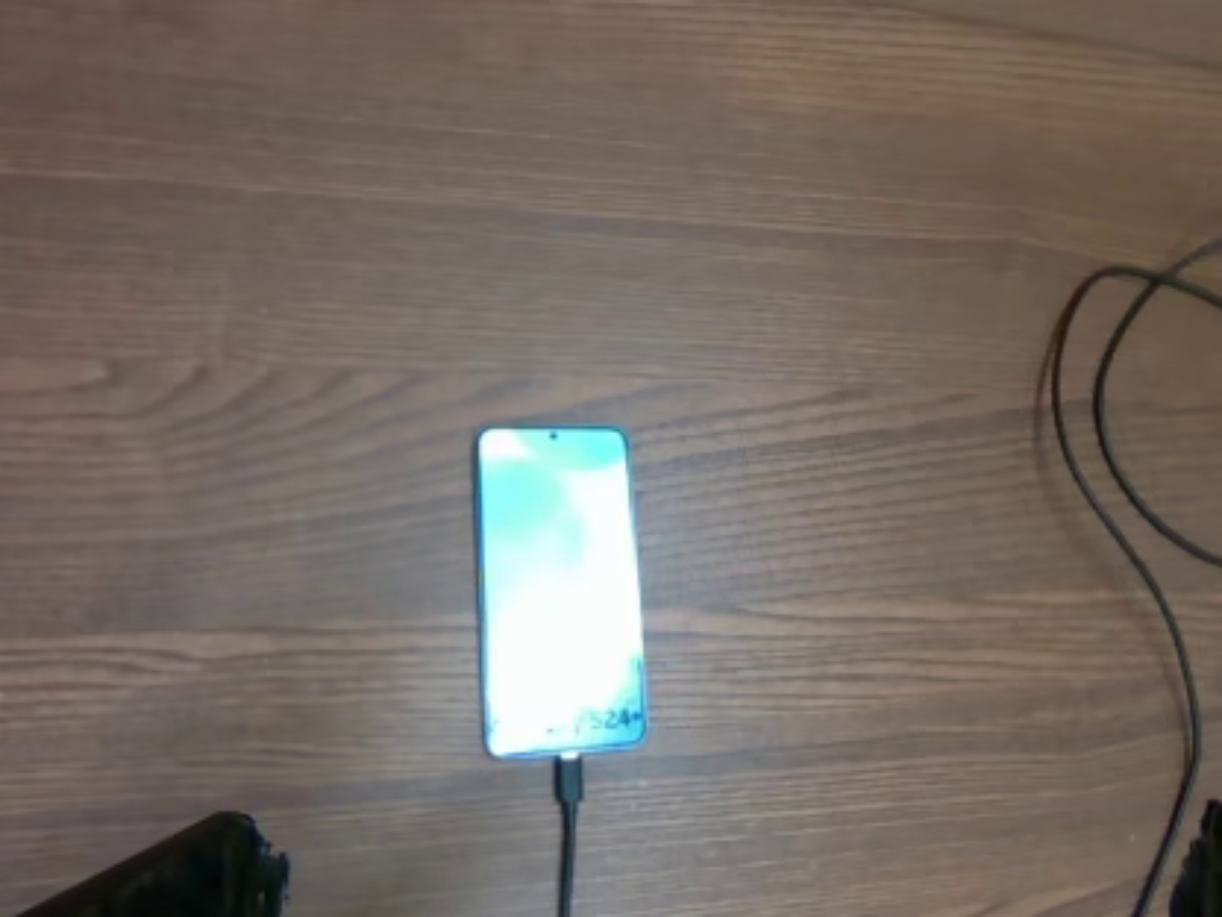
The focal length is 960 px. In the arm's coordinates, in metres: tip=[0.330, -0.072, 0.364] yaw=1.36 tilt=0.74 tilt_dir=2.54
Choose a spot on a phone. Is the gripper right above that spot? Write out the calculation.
Phone: pixel (556, 545)
Where the gripper would land: (468, 767)
Gap right in the picture ≈ 0.035 m
Gap up in the picture ≈ 0.105 m
Picture right, in the arm's axes = (cos(yaw), sin(yaw)) = (cos(1.36), sin(1.36)) = (0.209, 0.978)
Picture up, in the arm's axes = (-sin(yaw), cos(yaw)) = (-0.978, 0.209)
Move = gap right * picture right + gap up * picture up = 0.035 * (0.209, 0.978) + 0.105 * (-0.978, 0.209) = (-0.095, 0.056) m
Target = tip + move = (0.330, -0.072) + (-0.095, 0.056) = (0.235, -0.016) m
Distance to move = sqrt((-0.095)^2 + 0.056^2) = 0.110 m
Lined up (within 0.02 m)? 0.110 >= 0.02, so no
